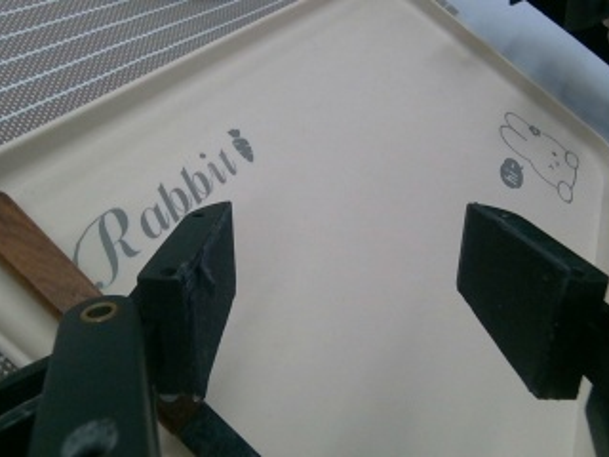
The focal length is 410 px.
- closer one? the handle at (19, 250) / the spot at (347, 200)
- The handle at (19, 250).
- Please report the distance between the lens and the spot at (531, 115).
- 13.3 inches.
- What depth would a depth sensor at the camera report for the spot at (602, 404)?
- 2.6 inches.
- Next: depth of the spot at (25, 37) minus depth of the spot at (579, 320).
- 4.6 inches.
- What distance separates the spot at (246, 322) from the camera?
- 6.3 inches.
